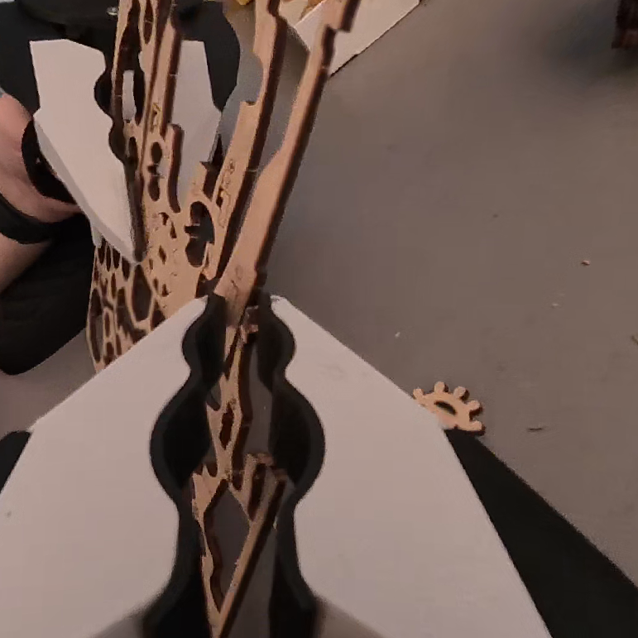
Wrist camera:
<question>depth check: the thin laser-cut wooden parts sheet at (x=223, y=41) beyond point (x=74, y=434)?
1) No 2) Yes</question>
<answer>2)</answer>
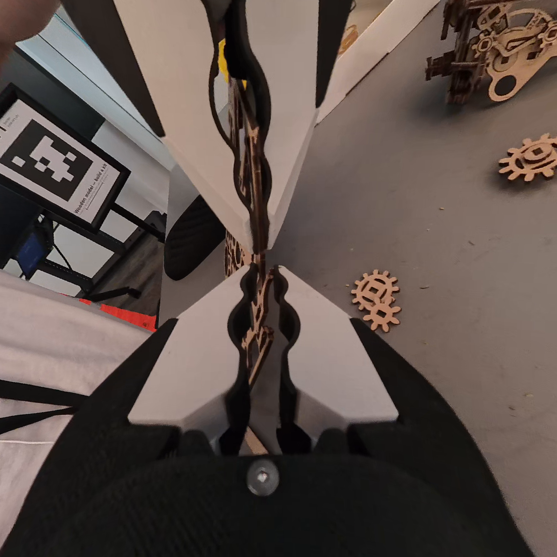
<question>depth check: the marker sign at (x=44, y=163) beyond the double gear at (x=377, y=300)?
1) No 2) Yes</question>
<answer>2)</answer>
